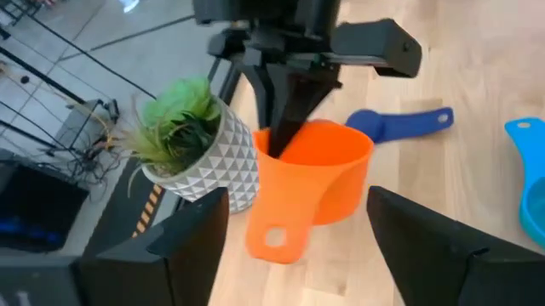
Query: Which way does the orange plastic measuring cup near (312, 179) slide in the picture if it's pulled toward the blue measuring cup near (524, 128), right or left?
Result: right
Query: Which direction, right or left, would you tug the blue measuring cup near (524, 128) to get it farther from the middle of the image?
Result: right
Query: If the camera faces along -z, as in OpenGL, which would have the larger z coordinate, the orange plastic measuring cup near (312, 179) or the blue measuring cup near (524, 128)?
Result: the orange plastic measuring cup
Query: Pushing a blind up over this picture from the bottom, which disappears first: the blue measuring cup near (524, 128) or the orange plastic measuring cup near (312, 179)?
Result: the orange plastic measuring cup
